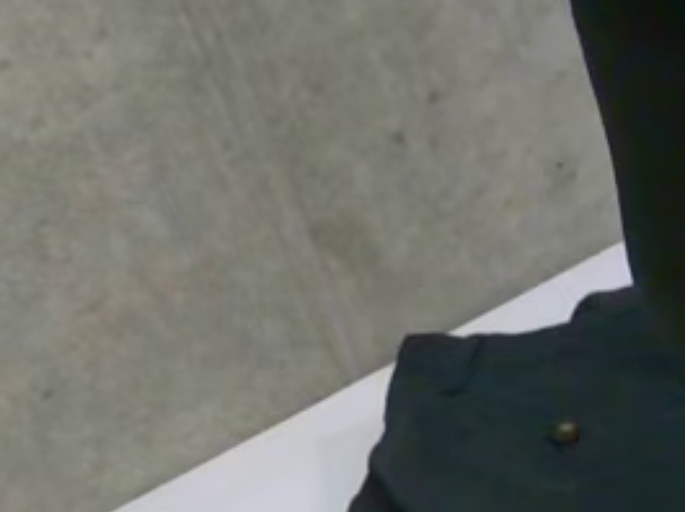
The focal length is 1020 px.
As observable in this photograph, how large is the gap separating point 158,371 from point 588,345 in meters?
0.292

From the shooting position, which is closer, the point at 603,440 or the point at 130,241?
the point at 603,440

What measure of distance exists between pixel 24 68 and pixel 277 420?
0.313m

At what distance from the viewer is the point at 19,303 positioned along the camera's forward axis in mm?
670

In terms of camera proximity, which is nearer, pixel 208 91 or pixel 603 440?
pixel 603 440

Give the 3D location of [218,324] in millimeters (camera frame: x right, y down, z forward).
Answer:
(-90, 49, 727)

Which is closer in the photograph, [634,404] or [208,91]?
[634,404]

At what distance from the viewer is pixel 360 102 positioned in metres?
0.740

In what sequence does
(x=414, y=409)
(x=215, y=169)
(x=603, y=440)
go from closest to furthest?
(x=603, y=440) < (x=414, y=409) < (x=215, y=169)

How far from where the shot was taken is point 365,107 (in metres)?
0.742

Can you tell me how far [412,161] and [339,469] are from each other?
0.236 metres

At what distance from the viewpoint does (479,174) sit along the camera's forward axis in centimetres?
78.6

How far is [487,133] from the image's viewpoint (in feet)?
2.567

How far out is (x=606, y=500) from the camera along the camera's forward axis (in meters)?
0.468

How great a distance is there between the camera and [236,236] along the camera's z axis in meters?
0.721

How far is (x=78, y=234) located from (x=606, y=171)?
0.410m

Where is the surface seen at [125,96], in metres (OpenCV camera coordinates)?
(-0.147, -0.108, 0.675)

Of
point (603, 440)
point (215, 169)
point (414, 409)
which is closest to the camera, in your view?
point (603, 440)

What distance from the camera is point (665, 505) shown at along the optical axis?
454 mm

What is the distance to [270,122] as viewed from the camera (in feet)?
2.353

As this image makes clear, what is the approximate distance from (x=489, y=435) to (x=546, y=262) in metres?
0.296

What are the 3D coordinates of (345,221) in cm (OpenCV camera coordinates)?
(0.0, -2.5, 75.1)

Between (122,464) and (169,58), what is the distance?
29.0 centimetres
